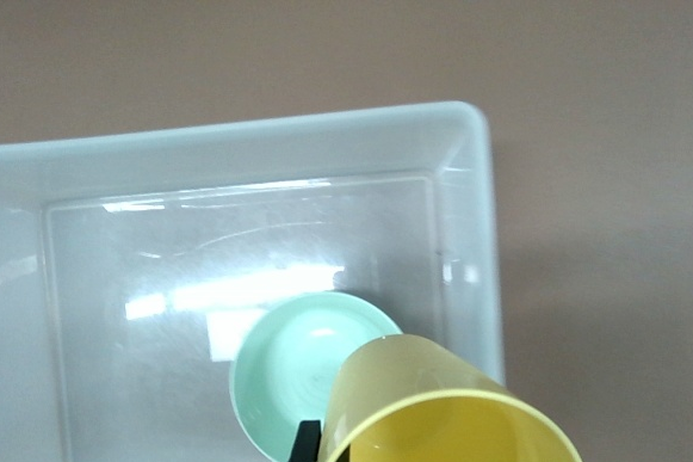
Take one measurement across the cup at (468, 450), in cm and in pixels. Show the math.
Physical span ≈ 7.0 cm
Edge pixels: (319, 453), (574, 448)
Span in the image = √((574 − 319)² + (453 − 448)²) = 255 px
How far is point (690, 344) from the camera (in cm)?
33.0
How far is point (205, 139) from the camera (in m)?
0.252
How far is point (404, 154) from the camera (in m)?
0.300
